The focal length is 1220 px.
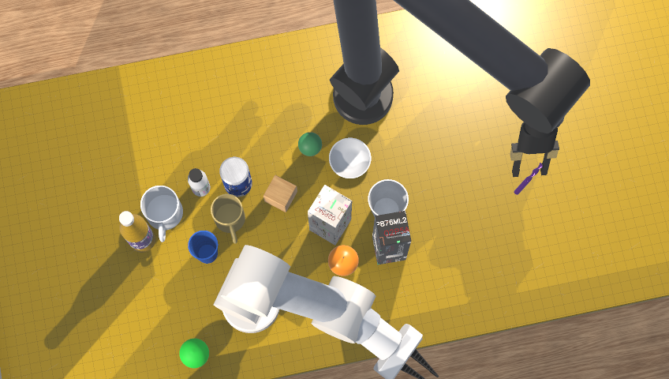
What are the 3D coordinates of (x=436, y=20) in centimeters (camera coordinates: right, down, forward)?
(18.4, -30.5, 220.4)

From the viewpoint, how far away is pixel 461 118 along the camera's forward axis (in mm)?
2919

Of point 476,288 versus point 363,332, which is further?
point 476,288

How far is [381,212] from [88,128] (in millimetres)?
726

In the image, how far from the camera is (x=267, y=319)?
2767 millimetres

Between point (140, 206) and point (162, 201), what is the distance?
92mm

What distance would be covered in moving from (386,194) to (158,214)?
0.54 meters

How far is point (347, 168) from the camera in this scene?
2.88 meters

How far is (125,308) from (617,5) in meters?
1.39

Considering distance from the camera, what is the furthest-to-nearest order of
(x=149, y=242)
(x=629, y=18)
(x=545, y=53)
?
(x=629, y=18) > (x=149, y=242) > (x=545, y=53)

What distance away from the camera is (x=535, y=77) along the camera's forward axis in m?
2.25

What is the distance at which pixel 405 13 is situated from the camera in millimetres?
2985

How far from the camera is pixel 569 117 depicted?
9.577 feet

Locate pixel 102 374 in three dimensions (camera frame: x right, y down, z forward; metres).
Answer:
(-0.527, 0.419, 2.772)

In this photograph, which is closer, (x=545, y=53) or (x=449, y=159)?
(x=545, y=53)

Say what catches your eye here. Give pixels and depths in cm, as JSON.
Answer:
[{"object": "ball", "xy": [310, 144], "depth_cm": 284.6}, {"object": "cup", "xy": [387, 197], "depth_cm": 286.6}]

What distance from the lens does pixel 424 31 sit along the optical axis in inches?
117.03

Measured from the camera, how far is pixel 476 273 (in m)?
2.83
